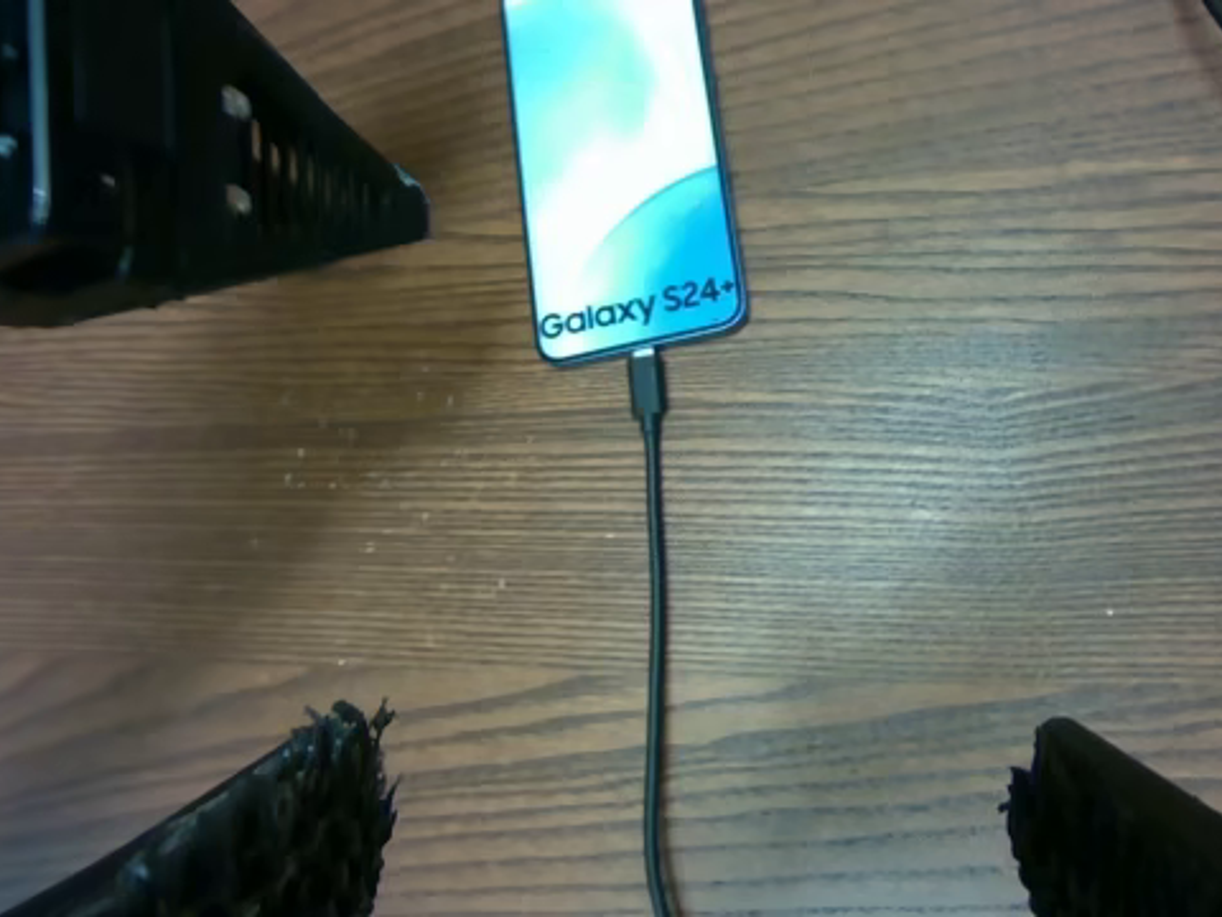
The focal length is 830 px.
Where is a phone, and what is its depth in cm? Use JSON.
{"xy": [619, 154], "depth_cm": 29.4}
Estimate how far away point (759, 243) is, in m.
0.29
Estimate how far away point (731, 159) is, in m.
0.29
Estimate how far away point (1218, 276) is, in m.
0.25
